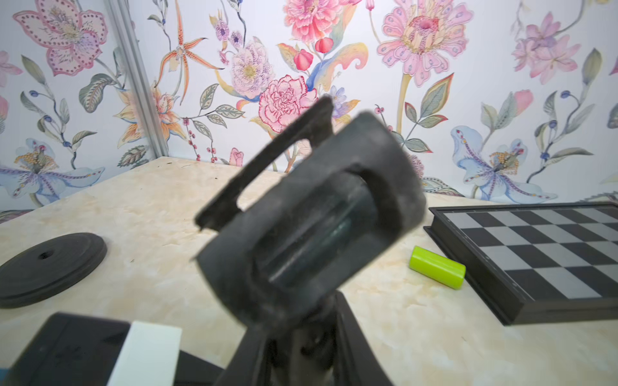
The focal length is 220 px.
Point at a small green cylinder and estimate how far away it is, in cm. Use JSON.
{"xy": [428, 263], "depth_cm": 28.0}
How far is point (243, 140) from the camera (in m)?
0.61
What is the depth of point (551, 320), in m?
0.24
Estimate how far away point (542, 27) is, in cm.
35.9
